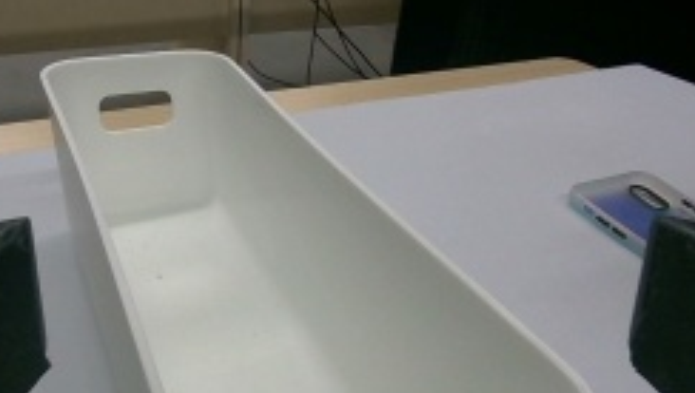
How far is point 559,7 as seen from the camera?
140.3 cm

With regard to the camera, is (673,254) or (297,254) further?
(297,254)

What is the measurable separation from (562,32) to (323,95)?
38.36 inches

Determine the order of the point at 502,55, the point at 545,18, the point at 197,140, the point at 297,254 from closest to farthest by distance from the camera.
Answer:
the point at 297,254
the point at 197,140
the point at 545,18
the point at 502,55

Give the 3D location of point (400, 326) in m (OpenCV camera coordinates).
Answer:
(0.018, 0.045, 0.216)

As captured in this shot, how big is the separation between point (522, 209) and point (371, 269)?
0.225 m

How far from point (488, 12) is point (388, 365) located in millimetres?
1434

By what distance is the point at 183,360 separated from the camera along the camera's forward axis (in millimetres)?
264

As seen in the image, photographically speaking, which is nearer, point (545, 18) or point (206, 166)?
point (206, 166)

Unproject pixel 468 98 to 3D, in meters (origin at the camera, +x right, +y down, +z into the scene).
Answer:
(0.111, -0.092, 0.591)

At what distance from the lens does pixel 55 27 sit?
5.050 ft

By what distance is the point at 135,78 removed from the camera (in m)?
0.321

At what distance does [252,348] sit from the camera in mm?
275

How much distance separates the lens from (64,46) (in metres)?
1.576

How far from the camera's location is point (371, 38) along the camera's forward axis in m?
2.113

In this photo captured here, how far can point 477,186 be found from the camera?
0.443 m

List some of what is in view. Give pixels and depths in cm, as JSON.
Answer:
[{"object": "bin", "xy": [155, 158], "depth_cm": 34.6}, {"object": "phone case", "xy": [639, 206], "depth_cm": 42.6}]

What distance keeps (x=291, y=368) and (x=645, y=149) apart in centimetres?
39.1
